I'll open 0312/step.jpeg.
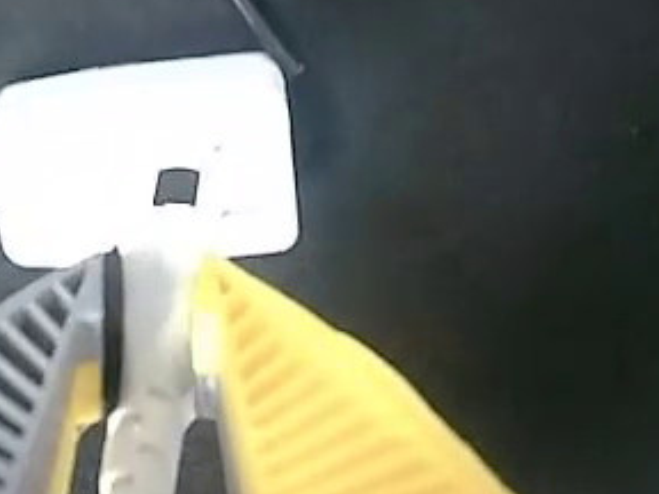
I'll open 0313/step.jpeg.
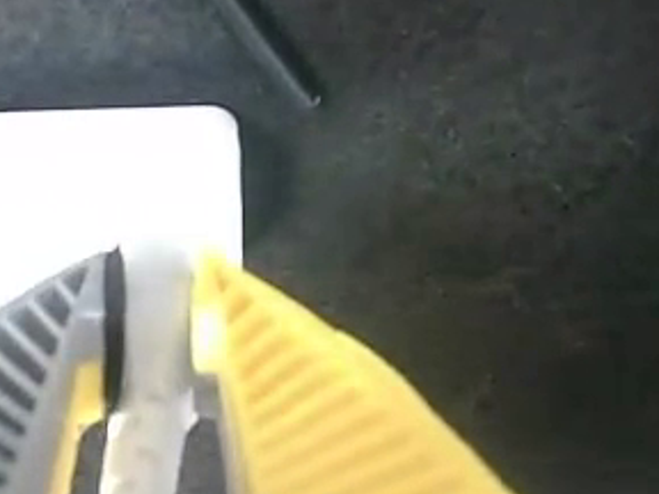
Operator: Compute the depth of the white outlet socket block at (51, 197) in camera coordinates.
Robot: In this image, the depth of the white outlet socket block at (51, 197) is roughly 115 millimetres.
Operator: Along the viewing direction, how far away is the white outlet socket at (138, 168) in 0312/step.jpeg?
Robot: The white outlet socket at (138, 168) in 0312/step.jpeg lies at roughly 163 millimetres from the camera.
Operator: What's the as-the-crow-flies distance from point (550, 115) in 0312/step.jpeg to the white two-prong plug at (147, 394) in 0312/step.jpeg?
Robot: The segment joining point (550, 115) in 0312/step.jpeg and the white two-prong plug at (147, 394) in 0312/step.jpeg has a length of 90 millimetres.
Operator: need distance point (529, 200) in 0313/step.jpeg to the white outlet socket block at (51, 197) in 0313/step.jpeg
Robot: distance from point (529, 200) in 0313/step.jpeg to the white outlet socket block at (51, 197) in 0313/step.jpeg is roughly 53 millimetres
